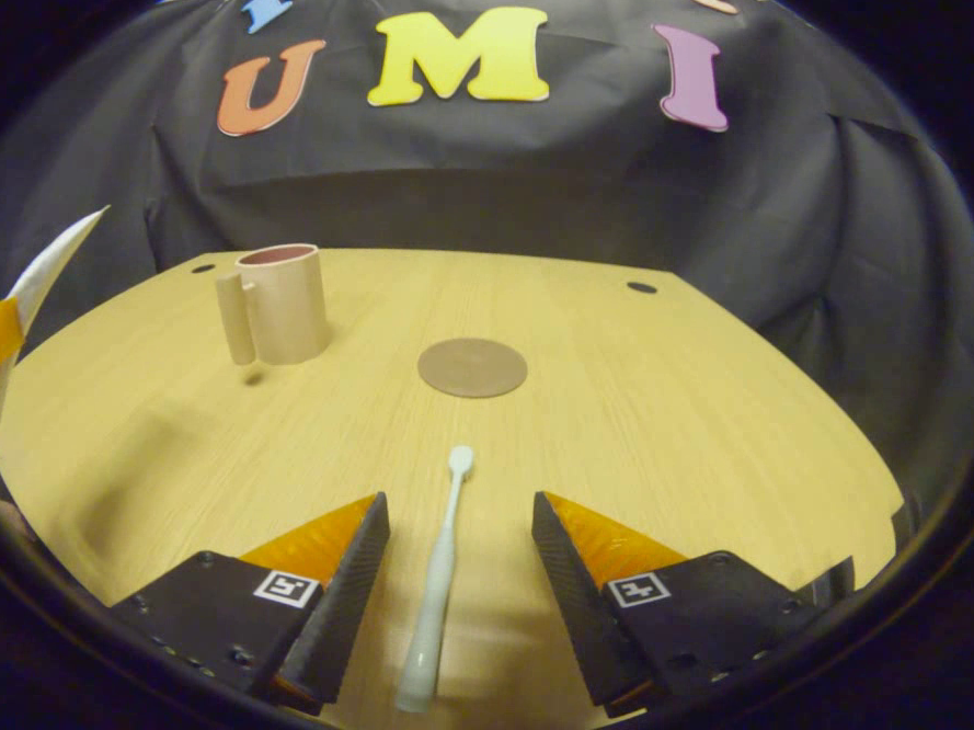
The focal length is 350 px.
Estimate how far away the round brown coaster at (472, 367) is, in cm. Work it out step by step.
True size ≈ 9.4 cm
Edge pixels: (417, 367), (527, 367)
Size in the image = 527 - 417 = 110 px
Distance = focal length * true size / size in the image = 350 * 9.4 / 110 = 29.9 cm
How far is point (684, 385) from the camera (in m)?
0.285
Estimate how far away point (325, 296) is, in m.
0.438
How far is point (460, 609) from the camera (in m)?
0.114
